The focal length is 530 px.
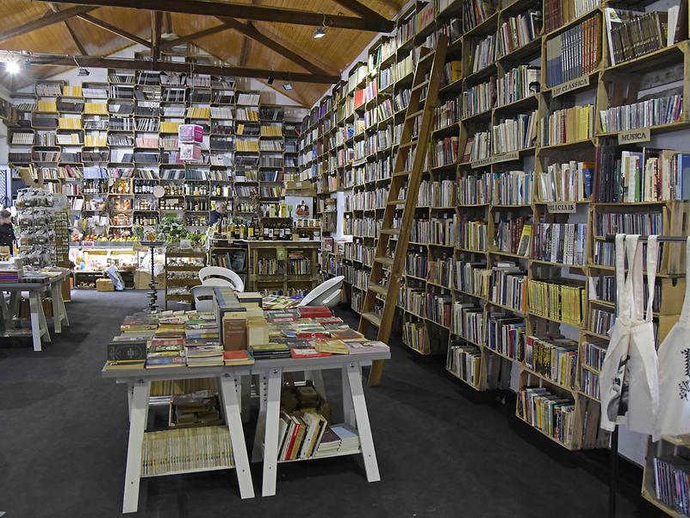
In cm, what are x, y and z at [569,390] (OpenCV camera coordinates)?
(149, 87, 351)

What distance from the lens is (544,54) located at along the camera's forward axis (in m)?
3.85

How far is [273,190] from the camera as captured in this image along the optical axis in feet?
44.9

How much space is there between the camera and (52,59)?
10.5 meters

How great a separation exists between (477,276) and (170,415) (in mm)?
2758

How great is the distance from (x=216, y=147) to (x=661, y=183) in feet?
38.7

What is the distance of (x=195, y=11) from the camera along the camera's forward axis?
756cm

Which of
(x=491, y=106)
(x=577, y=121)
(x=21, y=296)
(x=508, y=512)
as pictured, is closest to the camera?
(x=508, y=512)

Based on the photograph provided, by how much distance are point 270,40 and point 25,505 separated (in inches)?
351

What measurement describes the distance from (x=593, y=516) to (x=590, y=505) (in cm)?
12

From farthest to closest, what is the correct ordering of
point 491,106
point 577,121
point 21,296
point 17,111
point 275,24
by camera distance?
point 17,111 > point 275,24 > point 21,296 > point 491,106 > point 577,121

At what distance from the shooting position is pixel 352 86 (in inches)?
345

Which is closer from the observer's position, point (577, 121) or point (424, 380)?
point (577, 121)

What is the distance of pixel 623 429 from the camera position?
3.46 m

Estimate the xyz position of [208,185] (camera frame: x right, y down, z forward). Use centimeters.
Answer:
(-340, -182, 1332)

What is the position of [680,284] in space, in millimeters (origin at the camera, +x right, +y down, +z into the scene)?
(1811, 140, 2862)

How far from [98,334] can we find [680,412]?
6.70m

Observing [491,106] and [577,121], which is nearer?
[577,121]

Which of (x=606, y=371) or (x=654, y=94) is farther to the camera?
(x=654, y=94)

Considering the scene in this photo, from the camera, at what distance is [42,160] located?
41.4 feet

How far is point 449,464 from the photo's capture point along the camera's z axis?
3.38 metres

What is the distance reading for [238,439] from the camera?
293cm

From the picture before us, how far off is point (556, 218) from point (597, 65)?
1100 mm
